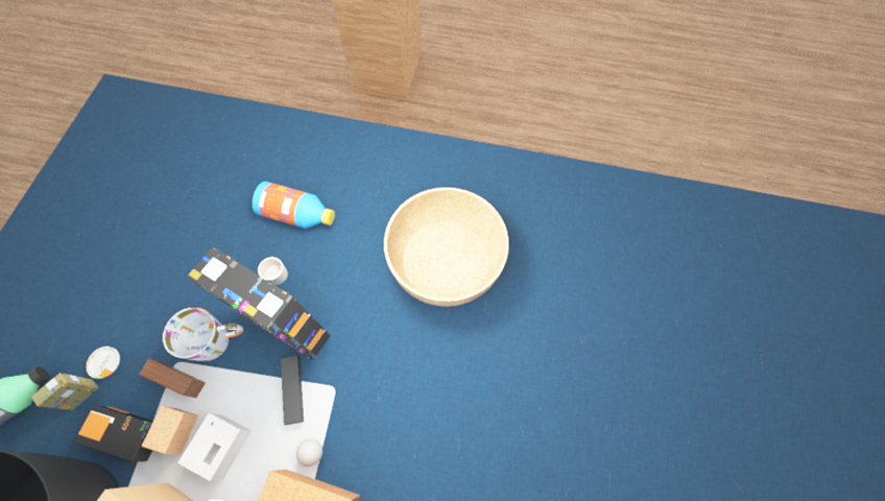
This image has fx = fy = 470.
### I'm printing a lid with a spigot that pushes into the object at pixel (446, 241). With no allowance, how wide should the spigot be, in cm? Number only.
21.6

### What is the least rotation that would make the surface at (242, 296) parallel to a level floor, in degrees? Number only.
0

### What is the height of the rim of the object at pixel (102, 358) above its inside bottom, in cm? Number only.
0.8

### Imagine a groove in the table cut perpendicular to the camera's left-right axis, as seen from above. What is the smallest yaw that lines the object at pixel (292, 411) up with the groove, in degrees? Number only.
11

